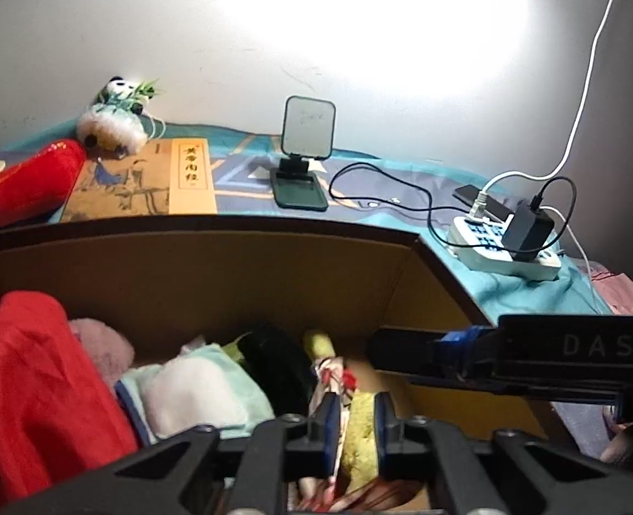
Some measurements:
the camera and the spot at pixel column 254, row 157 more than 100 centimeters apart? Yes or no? no
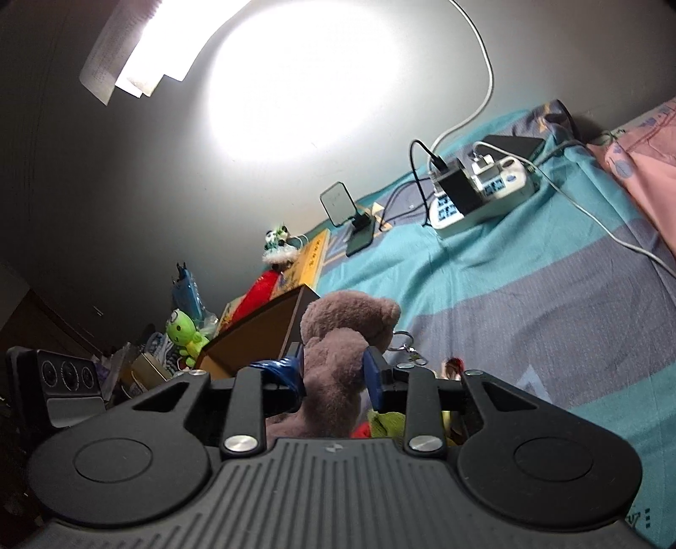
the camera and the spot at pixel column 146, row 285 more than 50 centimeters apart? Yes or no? yes
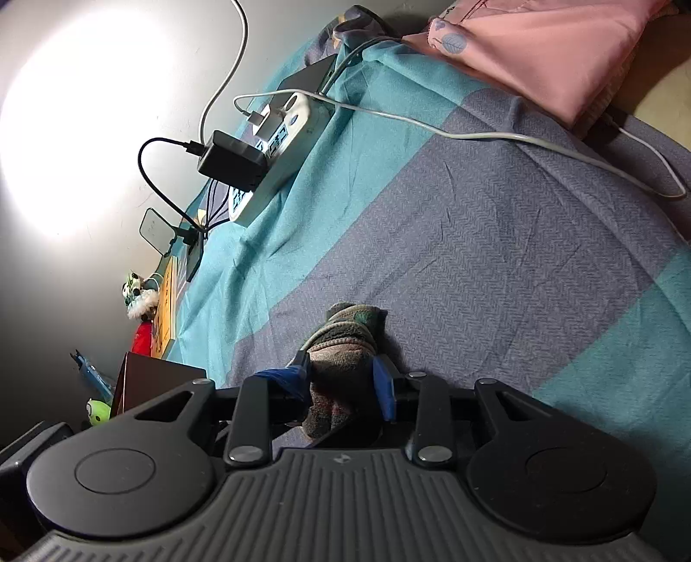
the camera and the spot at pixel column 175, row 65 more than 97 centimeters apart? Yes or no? no
